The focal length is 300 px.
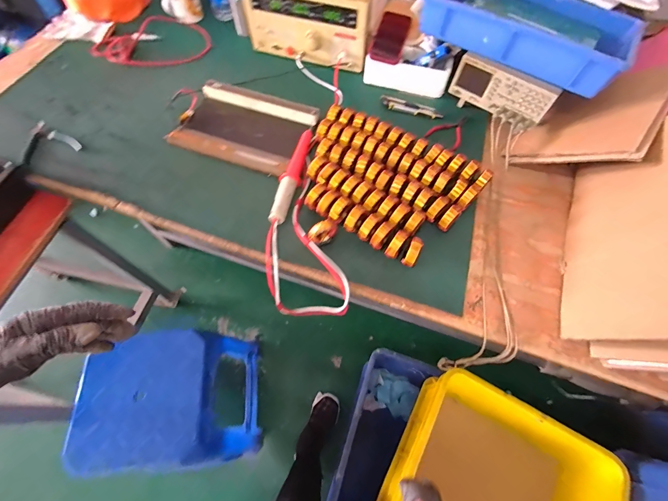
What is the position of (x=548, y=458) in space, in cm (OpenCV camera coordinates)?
(55.4, 53.8, 78.2)

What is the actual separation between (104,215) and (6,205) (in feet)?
2.853

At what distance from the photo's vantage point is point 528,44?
58.8 centimetres

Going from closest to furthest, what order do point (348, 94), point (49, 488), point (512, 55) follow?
point (512, 55) → point (348, 94) → point (49, 488)

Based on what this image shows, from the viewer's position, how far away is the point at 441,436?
1.009 m

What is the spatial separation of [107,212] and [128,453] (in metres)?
1.131

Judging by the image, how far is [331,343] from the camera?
1.165 meters

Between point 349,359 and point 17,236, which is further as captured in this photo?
point 349,359

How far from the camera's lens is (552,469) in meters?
0.763

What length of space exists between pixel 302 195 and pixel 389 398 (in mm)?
800

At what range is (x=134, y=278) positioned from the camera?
3.376 ft

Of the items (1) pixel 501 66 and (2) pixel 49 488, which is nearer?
(1) pixel 501 66

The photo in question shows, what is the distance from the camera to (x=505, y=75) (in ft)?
2.062

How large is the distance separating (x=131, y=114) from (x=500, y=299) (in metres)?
0.910

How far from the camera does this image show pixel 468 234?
0.605 metres

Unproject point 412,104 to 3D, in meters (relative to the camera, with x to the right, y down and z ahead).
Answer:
(0.201, -0.374, 0.771)

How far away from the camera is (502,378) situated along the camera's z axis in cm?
116.2

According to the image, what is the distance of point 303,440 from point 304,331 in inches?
14.25

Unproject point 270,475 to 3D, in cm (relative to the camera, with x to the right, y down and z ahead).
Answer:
(-20.9, 74.0, 99.1)

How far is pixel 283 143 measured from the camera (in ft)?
2.297

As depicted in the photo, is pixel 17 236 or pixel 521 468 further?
pixel 521 468

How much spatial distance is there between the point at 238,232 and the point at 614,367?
0.700m

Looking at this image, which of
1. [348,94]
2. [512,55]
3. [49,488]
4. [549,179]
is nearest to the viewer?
[512,55]
